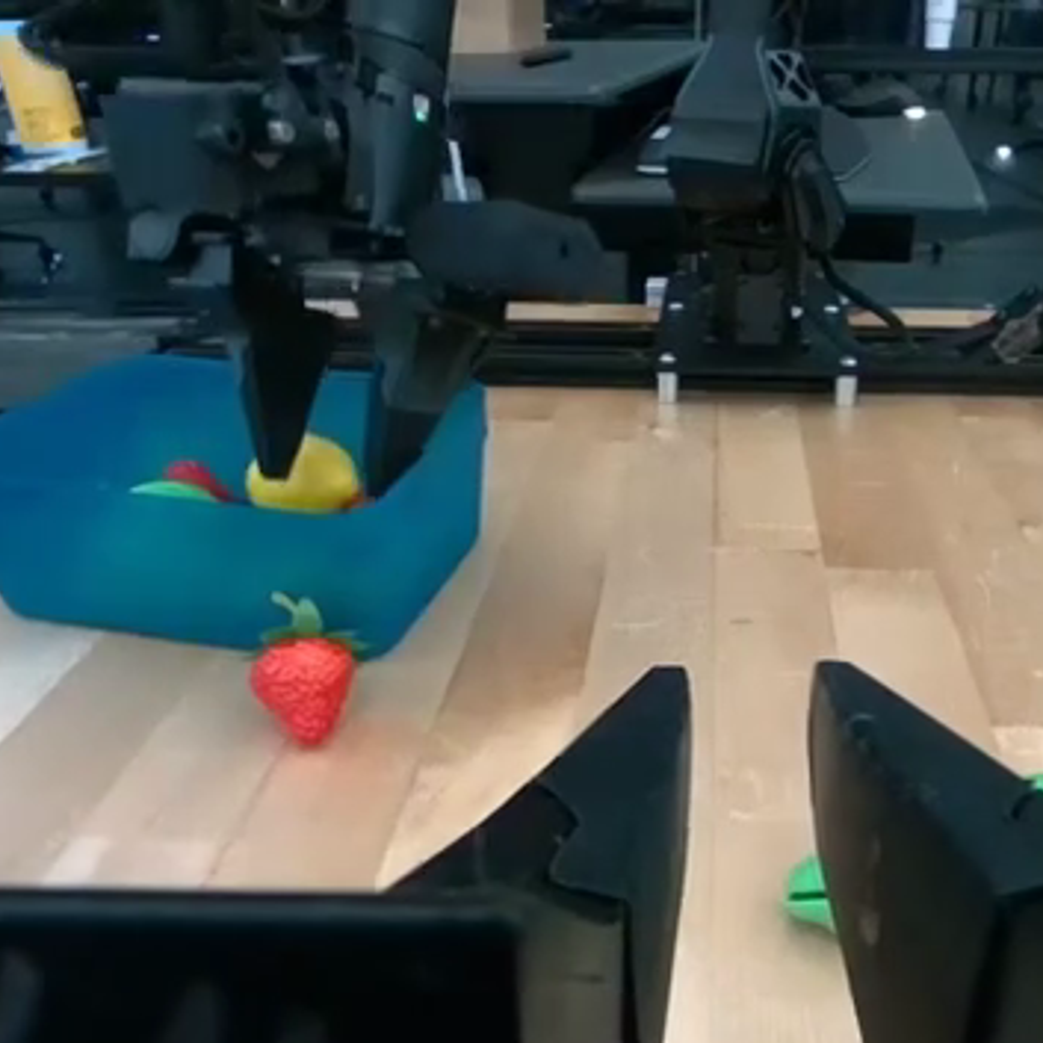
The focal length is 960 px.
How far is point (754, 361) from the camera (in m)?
0.569
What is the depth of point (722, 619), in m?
0.374
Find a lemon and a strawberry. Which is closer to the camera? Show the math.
Lemon: pixel (320, 488), depth ~ 40.3 cm
Strawberry: pixel (299, 669), depth ~ 30.4 cm
Compare the depths: 30.4 < 40.3
Closer: strawberry
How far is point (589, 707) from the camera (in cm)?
32.7
